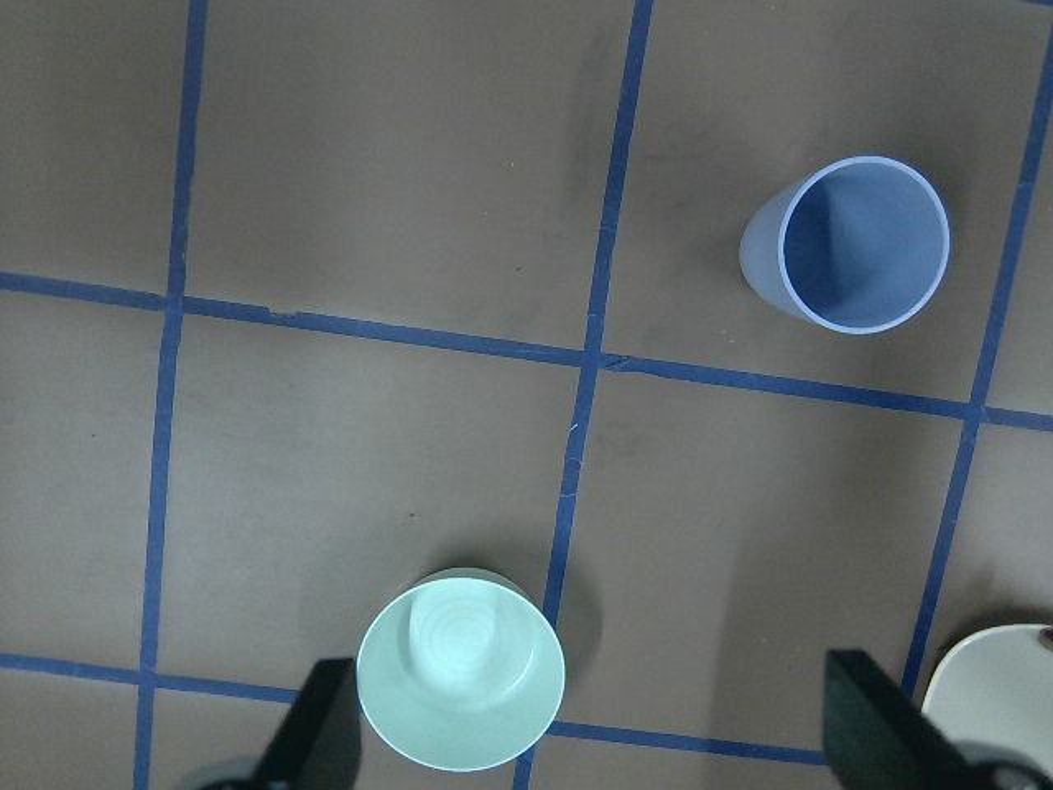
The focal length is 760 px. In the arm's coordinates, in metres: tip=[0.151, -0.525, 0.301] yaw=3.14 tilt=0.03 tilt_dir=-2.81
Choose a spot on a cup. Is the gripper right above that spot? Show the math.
Cup: pixel (463, 670)
Going straight down, the gripper lands at: (540, 449)
Offset right in the picture ≈ -0.051 m
Offset up in the picture ≈ -0.138 m
Picture right, in the arm's axes = (cos(yaw), sin(yaw)) = (cos(3.14), sin(3.14)) = (-1.000, 0.002)
Picture up, in the arm's axes = (-sin(yaw), cos(yaw)) = (-0.002, -1.000)
Move = offset right × picture right + offset up × picture up = -0.051 × (-1.000, 0.002) + (-0.138) × (-0.002, -1.000) = (0.051, 0.138) m
New position = tip + move = (0.151, -0.525) + (0.051, 0.138) = (0.202, -0.387) m
Length of the move = √(0.051² + 0.138²) = 0.147 m
Lined up (within 0.02 m)? 0.147 ≥ 0.02, so no
